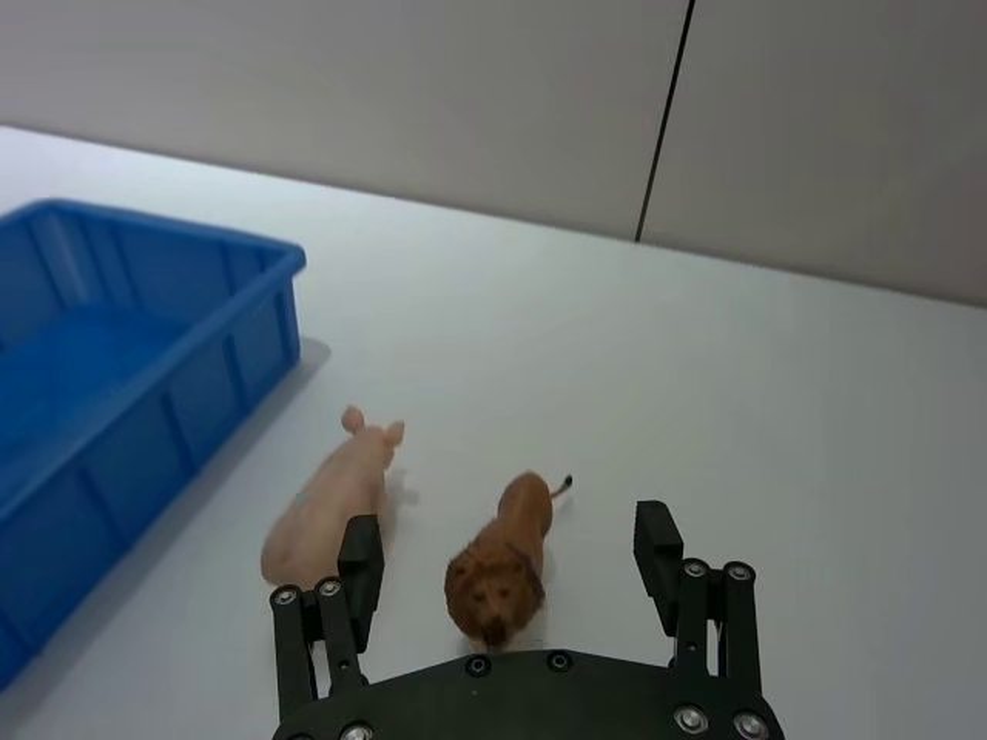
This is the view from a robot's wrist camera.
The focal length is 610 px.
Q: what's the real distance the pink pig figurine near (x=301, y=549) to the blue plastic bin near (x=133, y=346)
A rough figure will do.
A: ~23 centimetres.
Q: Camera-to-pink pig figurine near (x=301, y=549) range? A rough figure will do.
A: ~21 centimetres.
